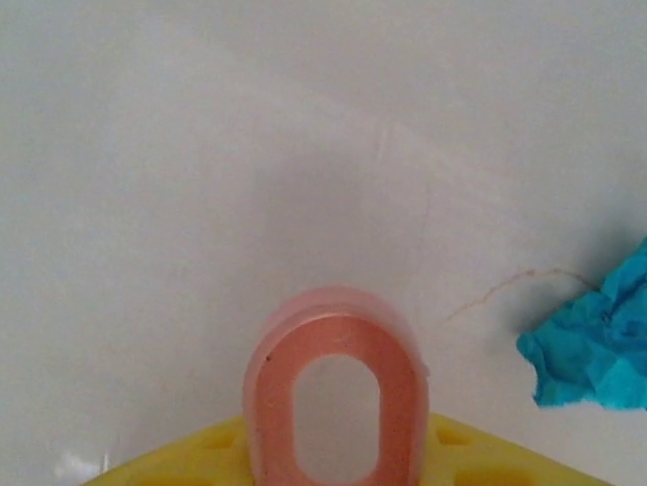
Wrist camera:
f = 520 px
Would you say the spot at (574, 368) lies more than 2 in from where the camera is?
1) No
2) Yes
2
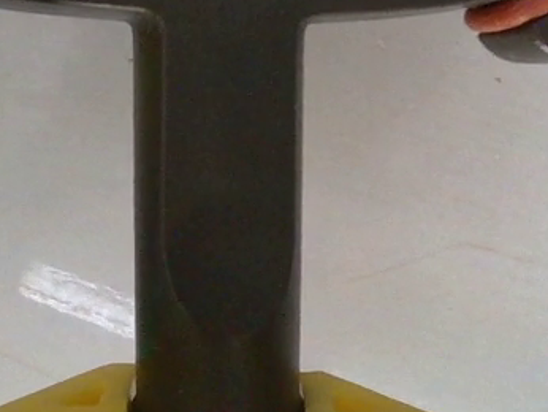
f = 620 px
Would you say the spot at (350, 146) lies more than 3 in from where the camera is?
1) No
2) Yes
2
